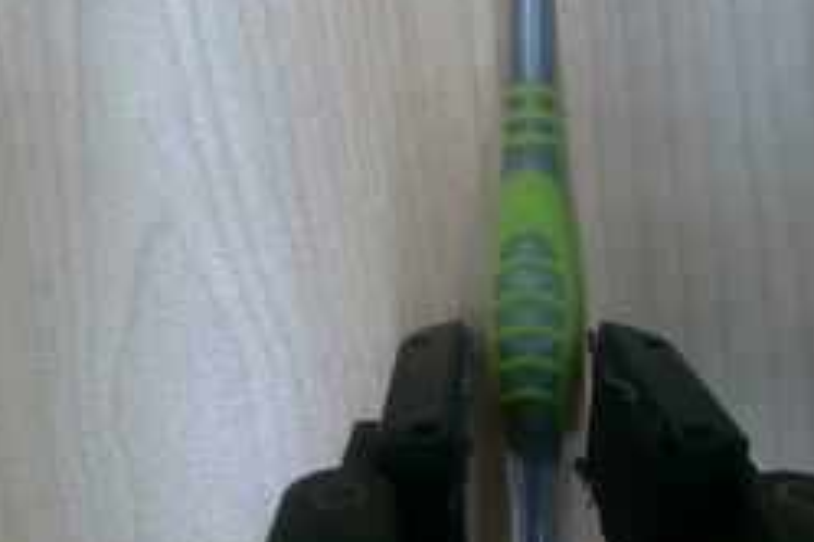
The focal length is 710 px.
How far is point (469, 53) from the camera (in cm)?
10.6
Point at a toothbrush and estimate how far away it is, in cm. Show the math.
Position in the image: (534, 308)
Endpoints: (491, 352), (576, 352)
Apparent size = 576 - 491 = 85 px
Real size ≈ 1.1 cm
Depth = focal length · real size / apparent size = 710 · 1.1 / 85 = 9.2 cm
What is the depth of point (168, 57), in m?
0.10
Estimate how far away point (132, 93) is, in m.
0.10
